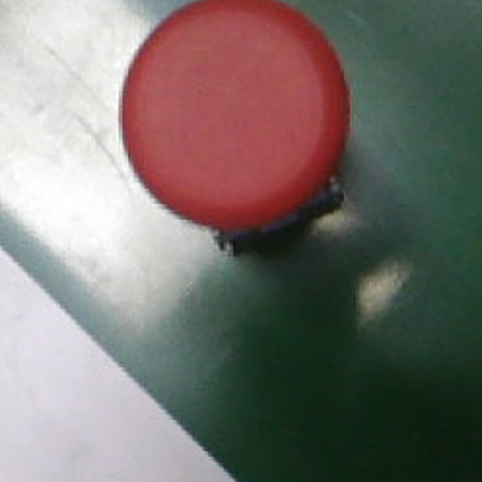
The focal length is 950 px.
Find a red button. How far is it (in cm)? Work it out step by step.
Pixel: (234, 115)
Edge pixels: (185, 214), (288, 7)
Apparent size = √((288 − 185)² + (214 − 7)²) = 231 px
True size ≈ 3.3 cm
Depth = focal length × true size ÷ apparent size = 950 × 3.3 ÷ 231 = 13.6 cm
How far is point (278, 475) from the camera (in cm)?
23.2
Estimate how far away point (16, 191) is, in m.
0.236
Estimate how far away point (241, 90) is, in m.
0.137
